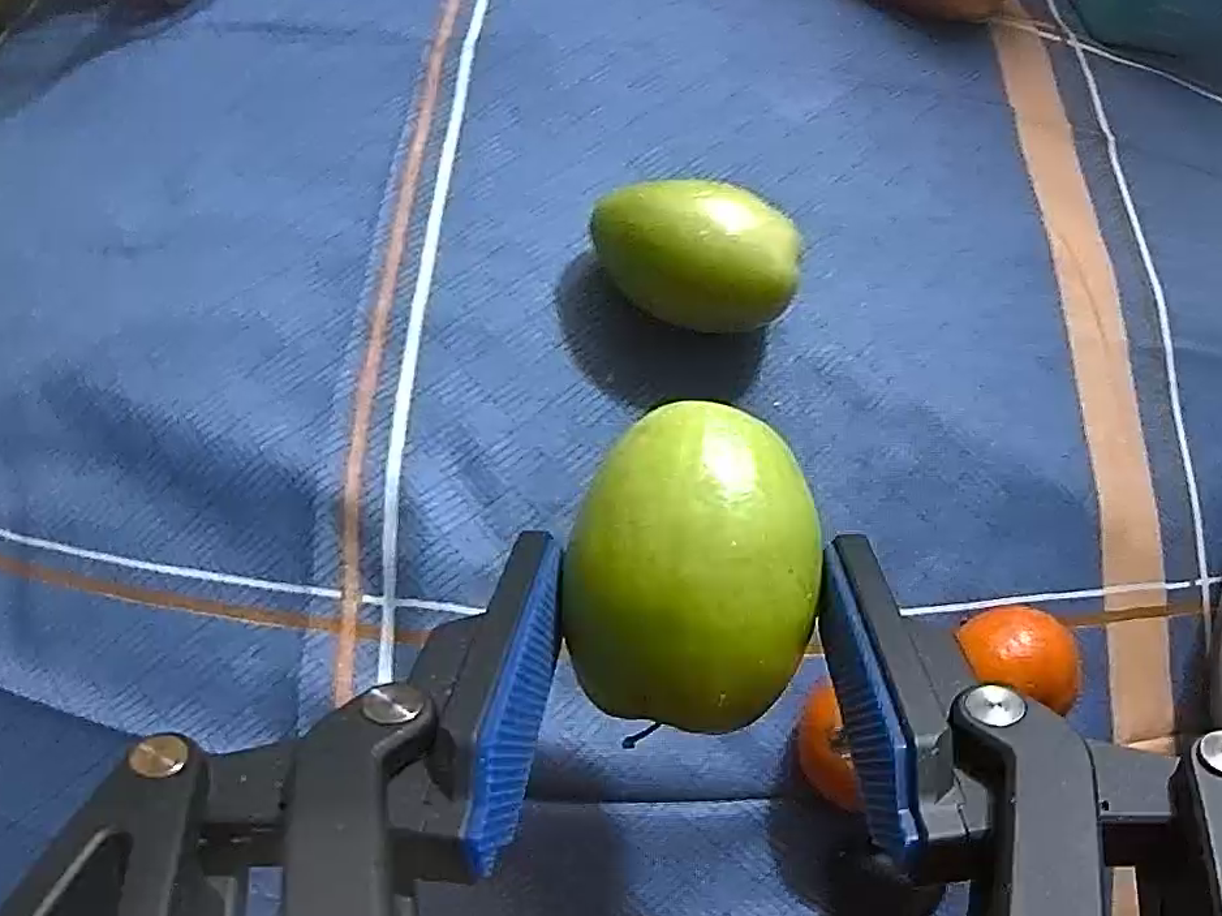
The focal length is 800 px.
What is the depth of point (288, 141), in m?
0.211
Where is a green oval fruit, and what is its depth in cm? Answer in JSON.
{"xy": [693, 550], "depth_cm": 10.2}
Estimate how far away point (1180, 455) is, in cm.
21.7
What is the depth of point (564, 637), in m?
0.116
